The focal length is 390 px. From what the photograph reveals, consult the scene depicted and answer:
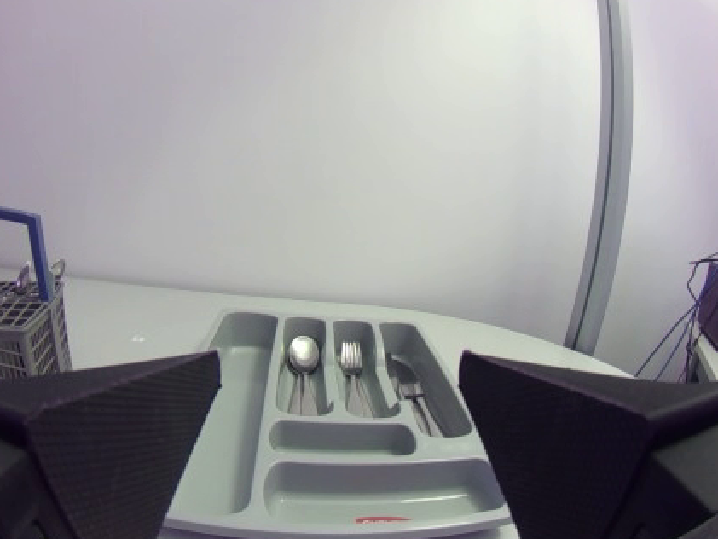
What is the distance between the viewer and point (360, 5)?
684 mm

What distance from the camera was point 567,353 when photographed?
0.630 m

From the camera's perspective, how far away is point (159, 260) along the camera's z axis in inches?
29.94

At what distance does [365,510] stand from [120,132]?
0.821 meters

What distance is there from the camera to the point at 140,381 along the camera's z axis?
0.216 feet

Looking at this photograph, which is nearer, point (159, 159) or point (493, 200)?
point (159, 159)

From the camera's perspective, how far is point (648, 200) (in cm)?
86.2

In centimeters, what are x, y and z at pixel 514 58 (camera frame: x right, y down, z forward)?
(36.3, -48.2, 74.9)

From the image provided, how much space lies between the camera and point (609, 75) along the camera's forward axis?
1.832ft

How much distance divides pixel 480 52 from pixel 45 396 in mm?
916

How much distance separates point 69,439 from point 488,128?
878 millimetres

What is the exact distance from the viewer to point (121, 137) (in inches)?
26.93

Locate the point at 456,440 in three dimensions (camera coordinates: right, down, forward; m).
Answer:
(0.087, 0.152, 0.315)

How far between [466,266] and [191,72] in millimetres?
732

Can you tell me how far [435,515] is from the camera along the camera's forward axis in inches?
10.46

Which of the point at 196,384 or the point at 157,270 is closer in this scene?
the point at 196,384

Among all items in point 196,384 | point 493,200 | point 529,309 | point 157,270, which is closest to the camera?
point 196,384

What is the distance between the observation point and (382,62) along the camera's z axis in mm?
722

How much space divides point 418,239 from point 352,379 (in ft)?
1.387

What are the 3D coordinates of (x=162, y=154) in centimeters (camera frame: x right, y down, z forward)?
(-40.6, -23.9, 70.9)

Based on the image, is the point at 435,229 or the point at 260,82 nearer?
the point at 260,82

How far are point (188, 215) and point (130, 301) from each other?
0.216m

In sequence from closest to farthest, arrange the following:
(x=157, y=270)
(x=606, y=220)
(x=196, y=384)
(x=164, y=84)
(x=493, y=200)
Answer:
(x=196, y=384)
(x=606, y=220)
(x=164, y=84)
(x=157, y=270)
(x=493, y=200)
